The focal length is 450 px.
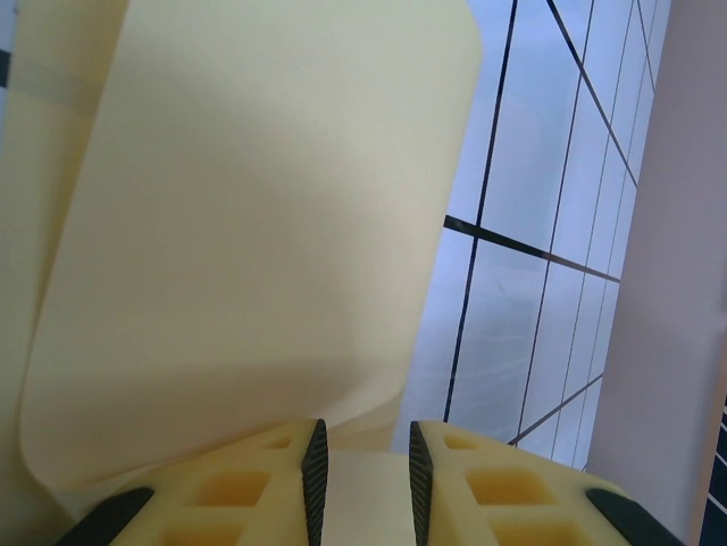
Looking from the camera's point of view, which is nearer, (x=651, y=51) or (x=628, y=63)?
(x=628, y=63)

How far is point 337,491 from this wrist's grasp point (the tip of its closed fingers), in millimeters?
31

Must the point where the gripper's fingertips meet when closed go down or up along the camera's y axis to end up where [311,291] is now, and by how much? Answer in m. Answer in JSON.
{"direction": "up", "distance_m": 0.031}

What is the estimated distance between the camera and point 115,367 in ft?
0.213

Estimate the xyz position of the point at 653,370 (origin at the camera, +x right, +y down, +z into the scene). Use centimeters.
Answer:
(33.9, 11.0, 51.6)

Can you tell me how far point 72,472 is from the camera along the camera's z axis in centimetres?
6.2

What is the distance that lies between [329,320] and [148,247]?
0.046m

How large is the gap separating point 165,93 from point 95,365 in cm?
4.0

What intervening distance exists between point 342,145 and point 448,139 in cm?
4.8

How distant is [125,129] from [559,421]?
1.138ft

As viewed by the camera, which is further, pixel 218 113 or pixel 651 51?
pixel 651 51

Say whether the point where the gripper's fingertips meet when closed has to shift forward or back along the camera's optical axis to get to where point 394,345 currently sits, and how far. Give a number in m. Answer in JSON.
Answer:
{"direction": "forward", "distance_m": 0.032}

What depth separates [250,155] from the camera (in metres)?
0.078

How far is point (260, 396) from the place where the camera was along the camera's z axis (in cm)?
8.9

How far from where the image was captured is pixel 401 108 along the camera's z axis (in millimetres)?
112

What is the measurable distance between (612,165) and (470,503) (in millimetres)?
355

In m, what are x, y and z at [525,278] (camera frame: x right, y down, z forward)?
(0.077, 0.001, 0.211)

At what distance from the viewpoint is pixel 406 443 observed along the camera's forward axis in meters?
0.140

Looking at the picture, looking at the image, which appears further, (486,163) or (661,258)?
(661,258)

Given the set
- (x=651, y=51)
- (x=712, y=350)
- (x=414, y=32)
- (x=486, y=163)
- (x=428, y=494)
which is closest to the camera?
(x=428, y=494)

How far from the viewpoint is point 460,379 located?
0.168 m

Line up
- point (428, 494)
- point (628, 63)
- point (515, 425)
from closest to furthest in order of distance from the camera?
1. point (428, 494)
2. point (515, 425)
3. point (628, 63)

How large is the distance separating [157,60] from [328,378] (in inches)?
2.82

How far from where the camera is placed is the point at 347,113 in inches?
3.79

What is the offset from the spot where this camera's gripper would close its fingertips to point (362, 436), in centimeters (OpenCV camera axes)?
(-0.1, 0.9, 2.7)

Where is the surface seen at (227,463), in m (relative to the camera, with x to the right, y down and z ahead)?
(-0.021, 0.030, 0.071)

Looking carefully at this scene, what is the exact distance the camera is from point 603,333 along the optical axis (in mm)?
440
